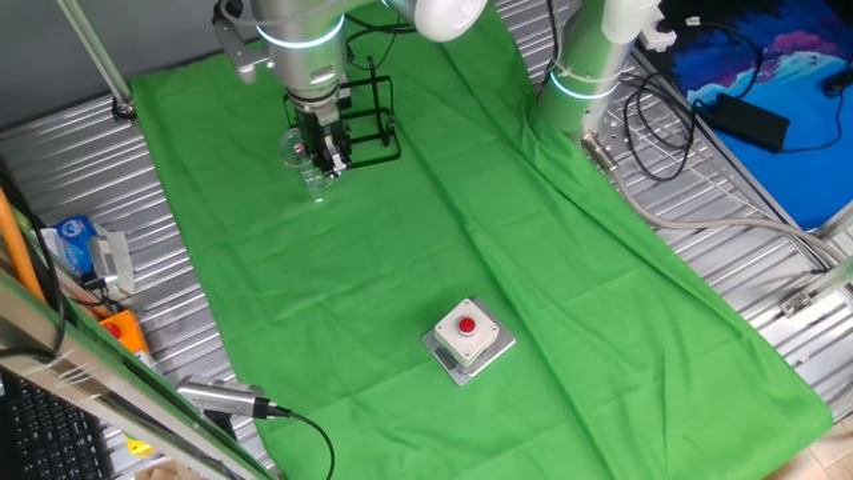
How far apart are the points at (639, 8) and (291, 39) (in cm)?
53.1
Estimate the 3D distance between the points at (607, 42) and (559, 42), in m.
0.102
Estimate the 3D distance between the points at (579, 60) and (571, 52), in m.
0.019
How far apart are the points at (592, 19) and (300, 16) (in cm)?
49.7
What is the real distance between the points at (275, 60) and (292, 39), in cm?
5.1
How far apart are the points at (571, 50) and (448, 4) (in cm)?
45.7
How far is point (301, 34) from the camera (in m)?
0.664
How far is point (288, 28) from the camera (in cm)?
65.7
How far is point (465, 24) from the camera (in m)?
0.658
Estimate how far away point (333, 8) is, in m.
0.666
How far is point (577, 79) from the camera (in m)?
1.044
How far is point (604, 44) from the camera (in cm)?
96.6
